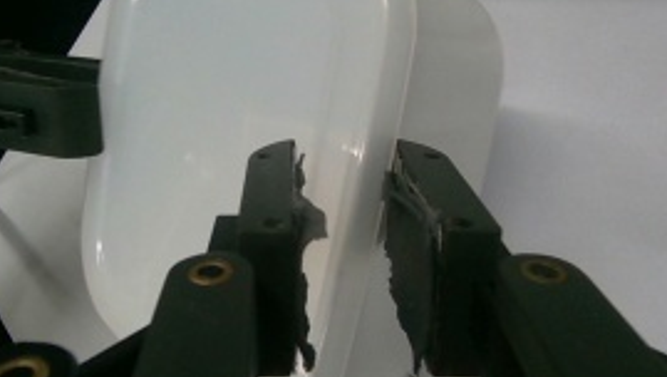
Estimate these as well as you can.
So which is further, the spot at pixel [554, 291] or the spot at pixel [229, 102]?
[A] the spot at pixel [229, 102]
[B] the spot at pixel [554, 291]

[A] the spot at pixel [229, 102]

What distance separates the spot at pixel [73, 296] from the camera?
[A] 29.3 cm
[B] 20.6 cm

[A] 29.3 cm

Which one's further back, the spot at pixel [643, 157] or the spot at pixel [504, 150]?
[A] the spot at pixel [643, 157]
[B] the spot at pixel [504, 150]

[B] the spot at pixel [504, 150]

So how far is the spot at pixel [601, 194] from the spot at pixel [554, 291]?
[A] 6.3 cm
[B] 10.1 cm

[B] 10.1 cm

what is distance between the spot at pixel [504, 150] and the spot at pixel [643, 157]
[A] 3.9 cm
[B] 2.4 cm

[A] 3.9 cm

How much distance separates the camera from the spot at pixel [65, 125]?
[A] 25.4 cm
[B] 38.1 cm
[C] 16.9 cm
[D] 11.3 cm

[C] 16.9 cm

